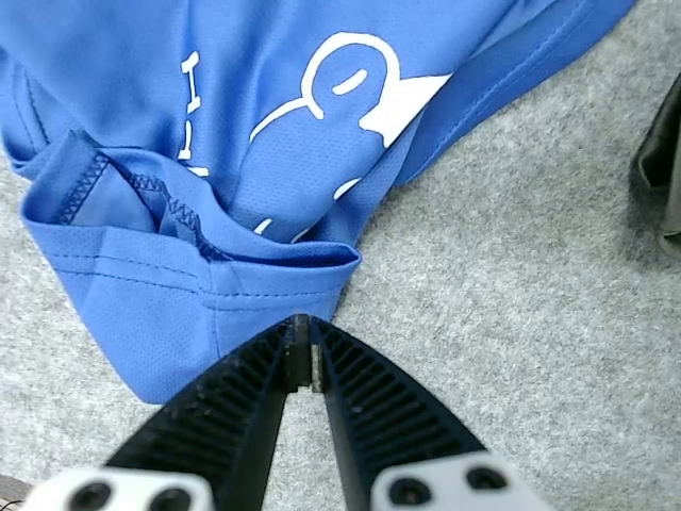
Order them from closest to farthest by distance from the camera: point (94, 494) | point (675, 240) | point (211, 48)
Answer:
point (94, 494) < point (211, 48) < point (675, 240)

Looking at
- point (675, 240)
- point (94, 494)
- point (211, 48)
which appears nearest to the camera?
point (94, 494)

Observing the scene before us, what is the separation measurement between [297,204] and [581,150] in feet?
0.36

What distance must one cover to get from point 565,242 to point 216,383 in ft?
0.49

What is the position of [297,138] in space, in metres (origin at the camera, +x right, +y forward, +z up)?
(-0.008, 0.136, 0.031)

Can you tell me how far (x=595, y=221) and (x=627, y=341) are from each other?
0.06m

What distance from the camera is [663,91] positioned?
16.9 centimetres

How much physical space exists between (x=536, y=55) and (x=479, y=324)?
0.10m

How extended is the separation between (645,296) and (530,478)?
0.10 m

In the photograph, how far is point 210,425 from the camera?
0.09 m

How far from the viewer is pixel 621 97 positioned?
17.1cm

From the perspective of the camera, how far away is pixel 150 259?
14.4cm

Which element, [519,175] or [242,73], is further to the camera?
[519,175]

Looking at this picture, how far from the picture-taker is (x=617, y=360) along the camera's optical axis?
0.672 feet

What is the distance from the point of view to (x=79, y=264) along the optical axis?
0.486 feet

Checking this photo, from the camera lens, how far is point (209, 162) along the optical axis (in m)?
0.15

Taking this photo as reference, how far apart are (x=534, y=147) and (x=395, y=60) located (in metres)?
0.08

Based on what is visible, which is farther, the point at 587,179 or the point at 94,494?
the point at 587,179

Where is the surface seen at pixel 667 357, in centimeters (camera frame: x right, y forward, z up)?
(14.3, 20.4, -4.5)

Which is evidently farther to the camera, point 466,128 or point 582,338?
point 582,338

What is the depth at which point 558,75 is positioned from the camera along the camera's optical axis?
16.9cm

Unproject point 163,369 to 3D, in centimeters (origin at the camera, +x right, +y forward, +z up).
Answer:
(-5.1, 15.0, -3.7)

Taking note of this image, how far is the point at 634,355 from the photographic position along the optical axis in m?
0.20
